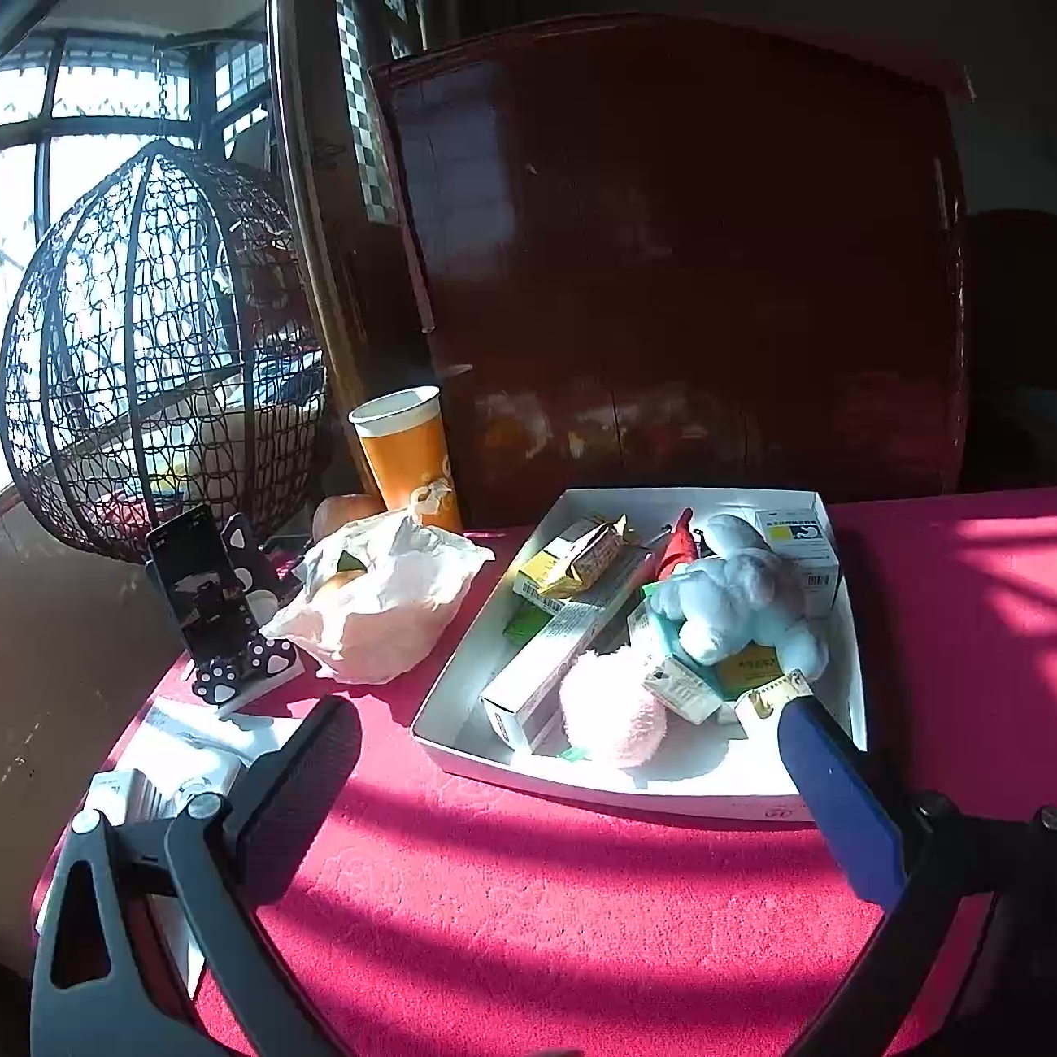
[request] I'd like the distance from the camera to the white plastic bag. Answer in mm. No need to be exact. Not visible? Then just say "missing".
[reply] Approximately 330 millimeters
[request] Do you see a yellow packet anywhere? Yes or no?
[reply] Yes
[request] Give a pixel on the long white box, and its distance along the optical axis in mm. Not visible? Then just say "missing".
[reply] [550, 667], 293 millimeters
